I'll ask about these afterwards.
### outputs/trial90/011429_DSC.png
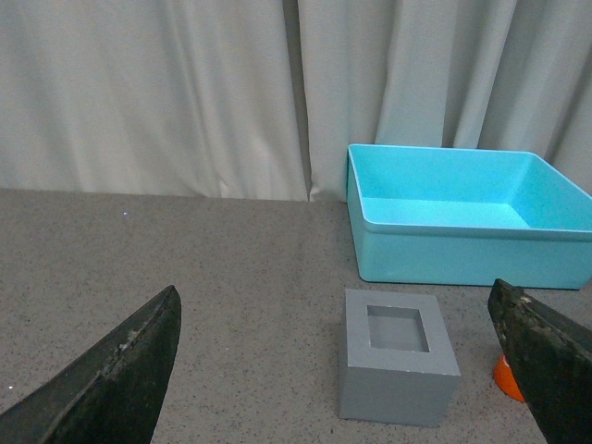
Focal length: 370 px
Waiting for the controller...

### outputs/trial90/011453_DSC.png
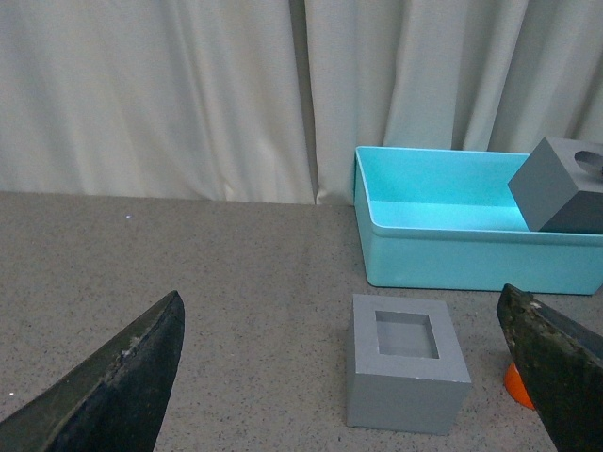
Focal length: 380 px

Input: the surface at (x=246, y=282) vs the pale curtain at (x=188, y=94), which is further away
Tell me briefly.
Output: The pale curtain at (x=188, y=94), I'd say.
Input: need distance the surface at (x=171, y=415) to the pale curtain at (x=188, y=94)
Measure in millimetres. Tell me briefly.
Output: 454 mm or so.
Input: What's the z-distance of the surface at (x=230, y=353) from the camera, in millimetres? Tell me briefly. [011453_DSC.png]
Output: About 398 mm from the camera.
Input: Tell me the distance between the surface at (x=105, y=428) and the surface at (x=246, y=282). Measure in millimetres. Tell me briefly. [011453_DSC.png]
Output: Estimated: 428 mm.
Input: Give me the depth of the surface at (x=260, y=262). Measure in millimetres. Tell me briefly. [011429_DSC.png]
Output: Estimated at 521 mm.
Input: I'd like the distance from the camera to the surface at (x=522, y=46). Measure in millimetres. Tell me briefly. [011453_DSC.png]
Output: I'd say 546 mm.
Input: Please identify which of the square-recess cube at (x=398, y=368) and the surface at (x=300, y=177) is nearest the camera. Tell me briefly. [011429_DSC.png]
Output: The square-recess cube at (x=398, y=368) is closer to the camera.
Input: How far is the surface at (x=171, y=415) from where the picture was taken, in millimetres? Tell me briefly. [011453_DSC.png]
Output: Looks like 339 mm.
